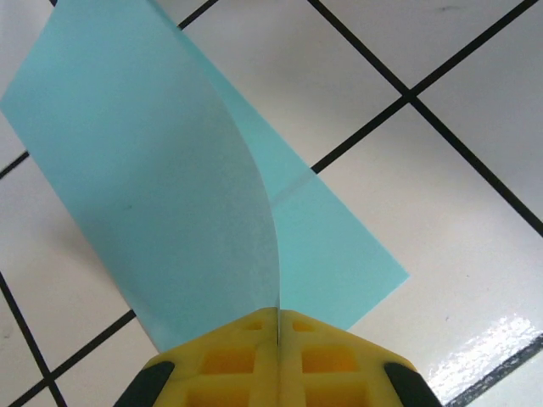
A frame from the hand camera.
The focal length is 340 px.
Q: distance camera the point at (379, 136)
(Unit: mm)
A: 140 mm
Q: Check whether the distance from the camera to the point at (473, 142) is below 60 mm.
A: no
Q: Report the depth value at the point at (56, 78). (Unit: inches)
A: 6.8 in
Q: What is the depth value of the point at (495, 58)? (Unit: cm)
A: 13.7 cm
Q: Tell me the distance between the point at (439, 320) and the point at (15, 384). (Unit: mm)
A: 184 mm
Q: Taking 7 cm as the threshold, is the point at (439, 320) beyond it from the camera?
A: yes
